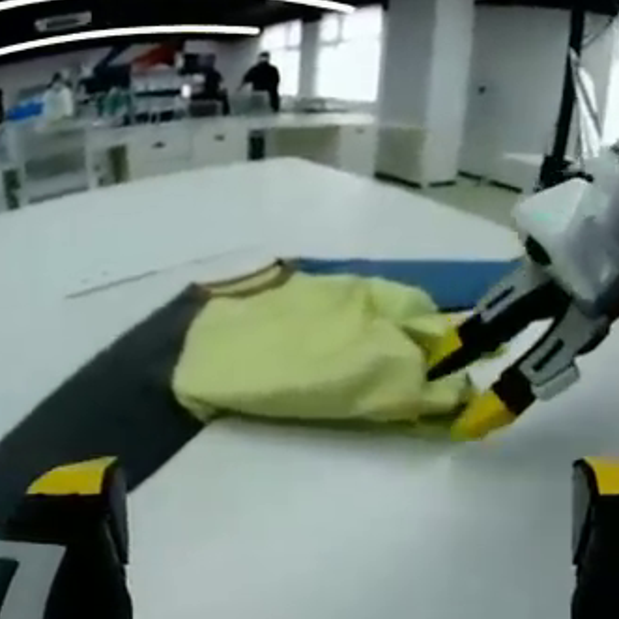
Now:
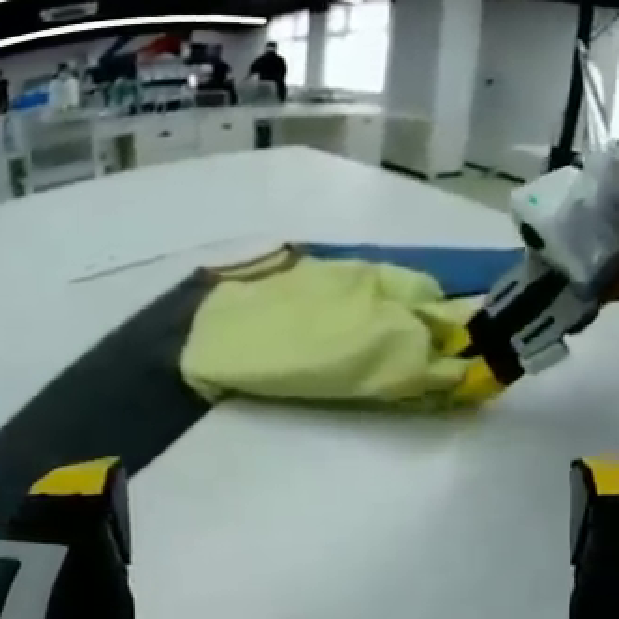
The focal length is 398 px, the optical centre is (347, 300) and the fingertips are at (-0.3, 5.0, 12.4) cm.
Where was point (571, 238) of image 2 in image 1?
[579, 255]
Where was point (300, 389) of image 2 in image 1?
[293, 409]
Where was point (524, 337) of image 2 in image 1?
[534, 364]
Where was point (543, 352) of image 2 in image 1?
[555, 379]
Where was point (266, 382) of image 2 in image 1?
[259, 401]
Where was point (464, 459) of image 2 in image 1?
[463, 477]
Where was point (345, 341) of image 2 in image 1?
[337, 359]
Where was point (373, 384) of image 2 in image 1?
[368, 405]
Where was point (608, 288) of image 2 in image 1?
[616, 306]
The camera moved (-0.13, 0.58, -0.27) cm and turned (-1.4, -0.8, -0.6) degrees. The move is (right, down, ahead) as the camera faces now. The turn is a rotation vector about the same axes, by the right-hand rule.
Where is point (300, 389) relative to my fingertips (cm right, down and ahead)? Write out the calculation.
Match in image 1: (293, 409)
Lens distortion: small
Without the rotation = (293, 409) rotated by (1.4, 0.8, 0.6) degrees = (298, 398)
Shift in y = 398 - 389 = 9 px, too small to triangulate
Depth by eye ≈ 27.0 cm
Right of the camera ≈ -3.3 cm
Down from the camera ≈ 6.2 cm
From the fingertips = (right, down, depth) - fingertips = (-3.3, 6.2, 27.0) - (-0.3, 5.0, 12.4) = (-3.0, 1.2, 14.6) cm
Between the fingers? no
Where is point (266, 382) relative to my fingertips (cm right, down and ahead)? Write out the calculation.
Match in image 1: (259, 401)
Lens distortion: small
Without the rotation = (259, 401) rotated by (1.4, 0.8, 0.6) degrees = (264, 390)
Shift in y = 390 - 382 = 8 px, too small to triangulate
Depth by eye ≈ 26.9 cm
Right of the camera ≈ -5.6 cm
Down from the camera ≈ 5.7 cm
From the fingertips = (right, down, depth) - fingertips = (-5.6, 5.7, 26.9) - (-0.3, 5.0, 12.4) = (-5.3, 0.7, 14.5) cm
Between the fingers? no
